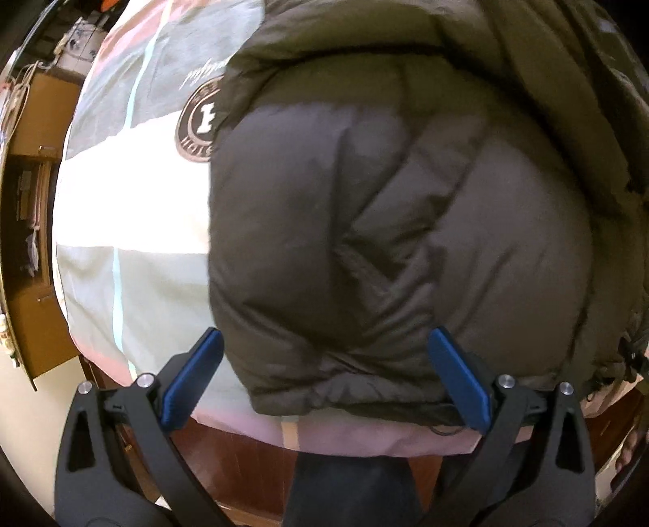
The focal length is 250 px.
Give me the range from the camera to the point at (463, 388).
79mm

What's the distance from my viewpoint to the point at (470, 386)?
74mm

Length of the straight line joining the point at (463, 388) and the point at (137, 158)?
354mm

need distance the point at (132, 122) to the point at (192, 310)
256mm

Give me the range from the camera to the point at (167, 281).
226mm

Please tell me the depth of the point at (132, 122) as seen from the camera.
213mm

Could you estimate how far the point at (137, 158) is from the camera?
218mm

